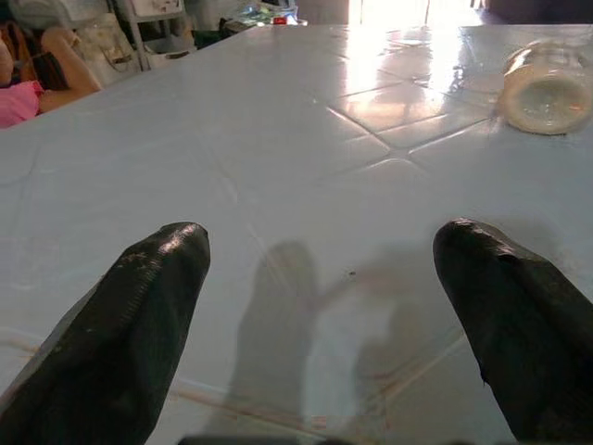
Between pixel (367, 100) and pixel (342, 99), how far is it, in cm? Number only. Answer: 2.3
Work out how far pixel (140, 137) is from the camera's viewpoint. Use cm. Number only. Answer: 29.2
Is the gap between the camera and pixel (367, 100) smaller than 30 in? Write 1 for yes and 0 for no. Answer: 1
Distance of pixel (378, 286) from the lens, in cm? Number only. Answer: 15.6
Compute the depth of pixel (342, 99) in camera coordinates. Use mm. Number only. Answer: 349
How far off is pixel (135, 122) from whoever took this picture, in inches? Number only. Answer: 12.6
